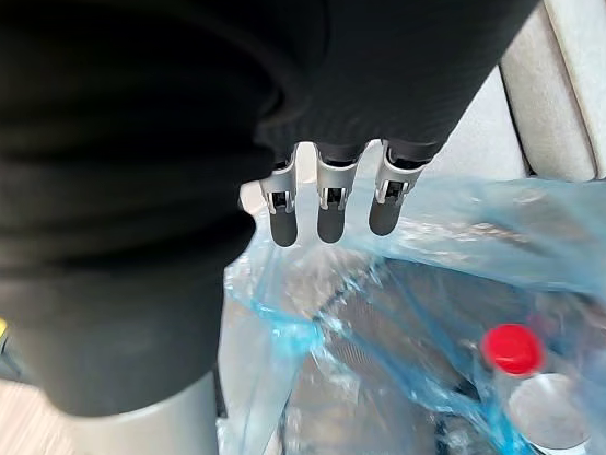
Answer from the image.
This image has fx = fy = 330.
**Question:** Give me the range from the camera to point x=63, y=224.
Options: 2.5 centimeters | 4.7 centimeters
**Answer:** 4.7 centimeters

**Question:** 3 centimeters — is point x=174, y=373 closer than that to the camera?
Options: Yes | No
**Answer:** No

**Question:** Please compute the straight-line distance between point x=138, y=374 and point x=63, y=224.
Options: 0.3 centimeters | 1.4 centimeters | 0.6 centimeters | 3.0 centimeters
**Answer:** 3.0 centimeters

